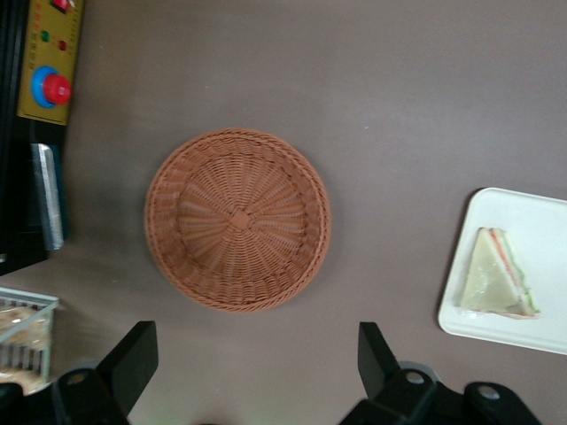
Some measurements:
In a straight line, how far is the basket located at (237, 219) from the fingertips? I need it in metres. No need to be exact. Return JSON.
=> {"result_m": 0.42}
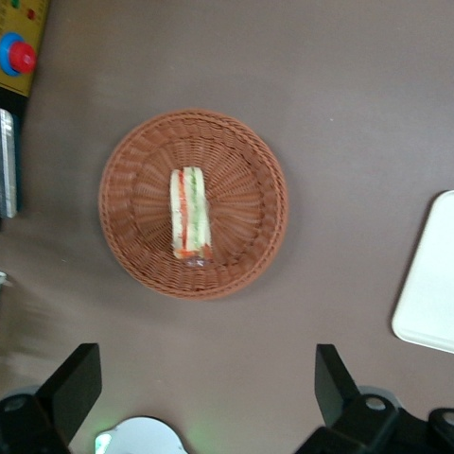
In a straight line, how far is the sandwich from the fingertips? I need it in metres. No need to be exact. Return JSON.
=> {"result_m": 0.38}
